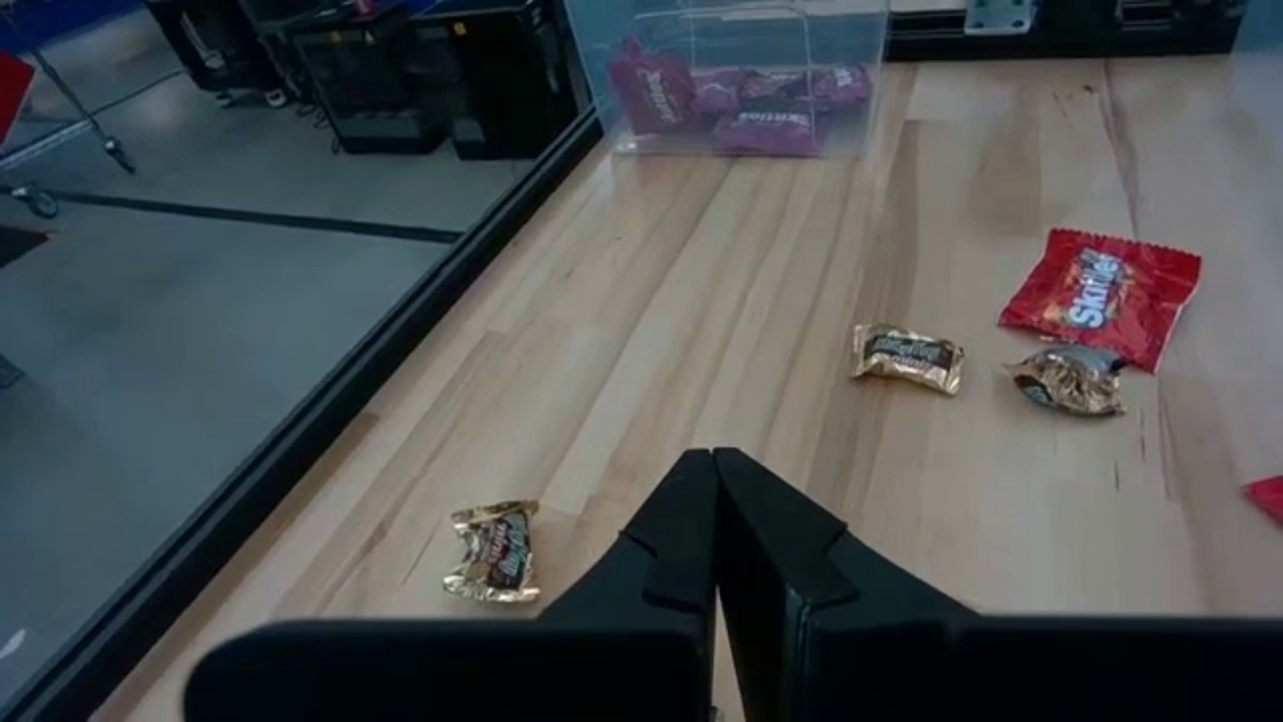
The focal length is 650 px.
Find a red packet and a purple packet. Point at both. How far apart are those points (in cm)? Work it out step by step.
Red packet: at (1103, 297), depth ≈ 31.9 cm
Purple packet: at (652, 81), depth ≈ 49.0 cm
Difference in the image plane ≈ 28.7 cm
Depth difference = 49.0 − 31.9 = 17.1 cm
Straight-line distance = √(difference in the image plane² + depth difference²) = √(28.7² + 17.1²) = 33.4 cm
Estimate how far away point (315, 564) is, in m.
0.298
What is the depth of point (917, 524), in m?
0.262
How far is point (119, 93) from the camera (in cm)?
363.3
